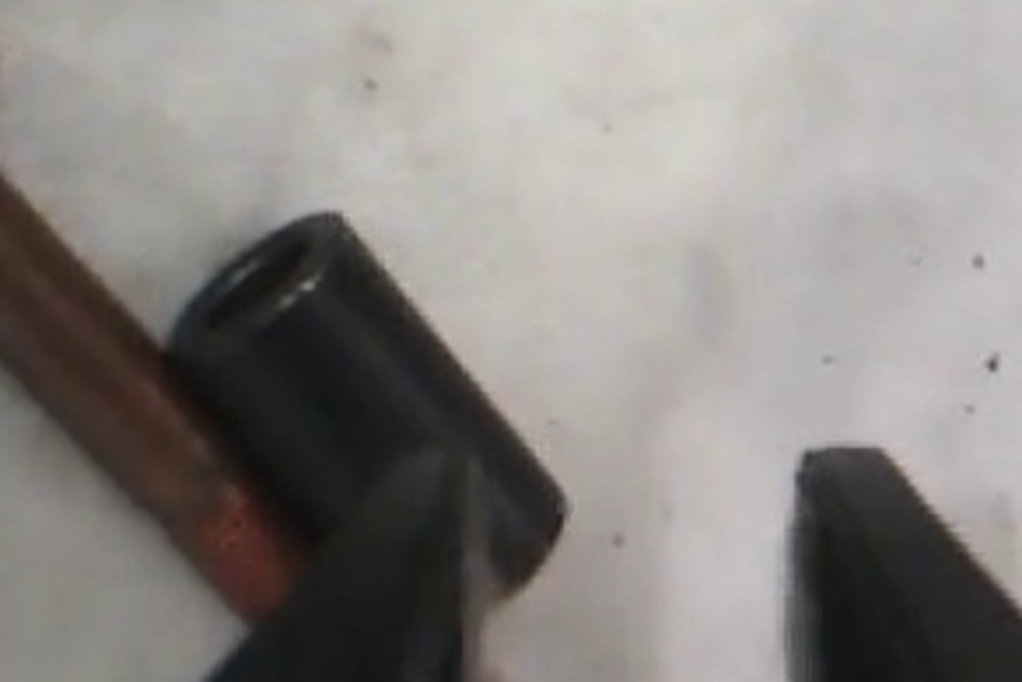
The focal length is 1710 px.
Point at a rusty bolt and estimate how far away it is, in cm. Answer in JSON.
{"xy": [8, 264], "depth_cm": 13.0}
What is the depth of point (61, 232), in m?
0.142
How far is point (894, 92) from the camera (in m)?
0.180
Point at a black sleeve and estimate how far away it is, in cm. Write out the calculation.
Location: (358, 393)
Endpoints: (279, 502), (453, 361)
Span in the image = sqrt((453 - 279)**2 + (502 - 361)**2) = 224 px
Actual span ~ 1.8 cm
Distance from the camera = focal length * actual span / span in the image = 1710 * 1.8 / 224 = 13.7 cm
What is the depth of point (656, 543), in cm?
17.0
